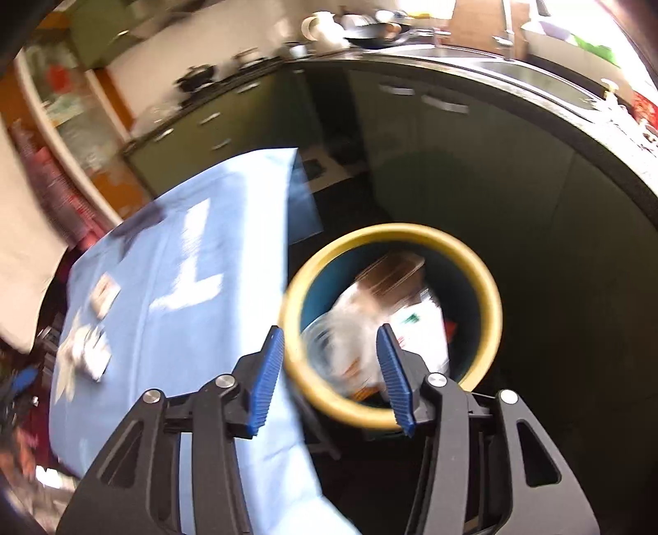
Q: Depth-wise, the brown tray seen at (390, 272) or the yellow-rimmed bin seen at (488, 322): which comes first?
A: the yellow-rimmed bin
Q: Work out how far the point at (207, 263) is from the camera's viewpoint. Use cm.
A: about 29.0 cm
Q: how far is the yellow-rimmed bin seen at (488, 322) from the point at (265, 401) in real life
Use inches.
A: about 8.9 in
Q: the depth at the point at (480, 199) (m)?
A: about 0.486 m
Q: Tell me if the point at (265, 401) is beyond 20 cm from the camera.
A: no
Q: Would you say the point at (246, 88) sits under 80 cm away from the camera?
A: no
